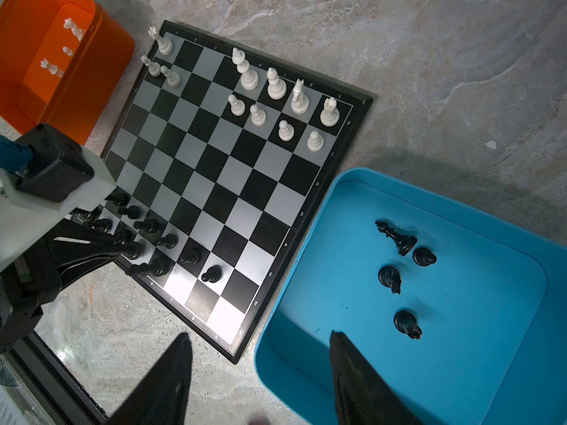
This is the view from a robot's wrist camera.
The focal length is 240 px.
the move, not forward, that aims the claw at the blue tray at pixel (480, 350)?
I'd say 7.3 inches right and 4.0 inches down.

Distance of the blue tray at pixel (480, 350) from the lens?
Around 7.9 inches.

